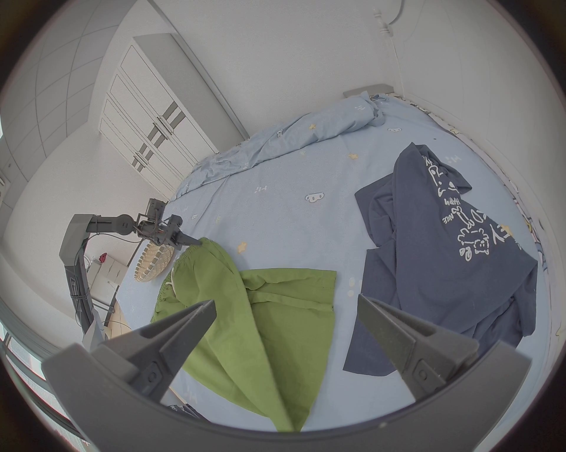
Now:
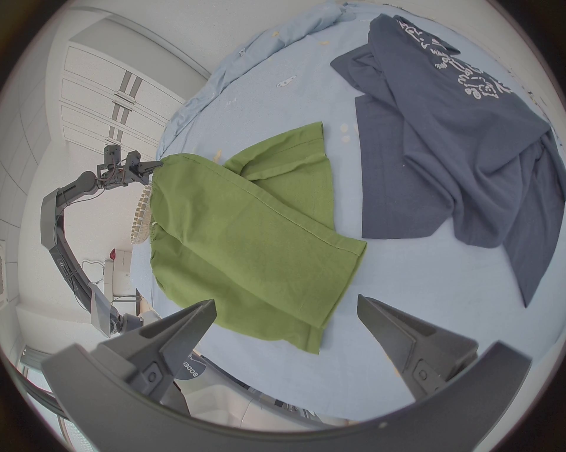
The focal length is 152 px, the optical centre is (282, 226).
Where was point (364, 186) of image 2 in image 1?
[352, 336]
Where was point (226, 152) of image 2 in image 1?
[250, 252]
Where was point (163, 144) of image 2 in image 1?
[187, 186]
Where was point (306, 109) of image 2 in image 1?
[326, 245]
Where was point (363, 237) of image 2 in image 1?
[344, 369]
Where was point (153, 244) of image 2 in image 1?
[162, 302]
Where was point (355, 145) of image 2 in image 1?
[356, 301]
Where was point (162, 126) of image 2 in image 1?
[190, 164]
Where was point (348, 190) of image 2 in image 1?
[341, 336]
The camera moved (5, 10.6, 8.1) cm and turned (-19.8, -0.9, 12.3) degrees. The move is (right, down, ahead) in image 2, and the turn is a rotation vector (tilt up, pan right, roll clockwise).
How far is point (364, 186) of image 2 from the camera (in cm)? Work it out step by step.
In image 1: (352, 336)
Lens distortion: too large to triangulate
Estimated depth ≈ 13.8 cm
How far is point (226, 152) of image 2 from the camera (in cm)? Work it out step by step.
In image 1: (250, 252)
Lens distortion: too large to triangulate
Estimated depth ≈ 30.6 cm
